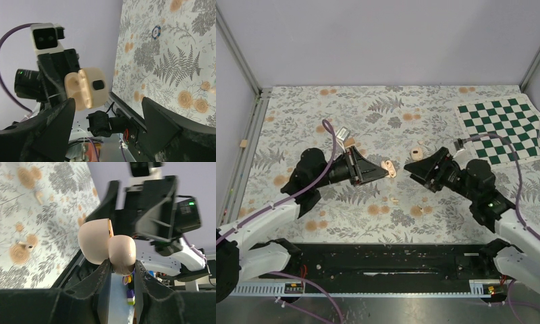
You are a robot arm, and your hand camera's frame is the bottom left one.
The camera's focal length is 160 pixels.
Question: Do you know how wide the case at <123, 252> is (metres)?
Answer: 0.022 metres.

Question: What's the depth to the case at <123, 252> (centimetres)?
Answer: 12.4 centimetres.

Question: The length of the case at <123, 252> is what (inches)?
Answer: 1.4 inches.

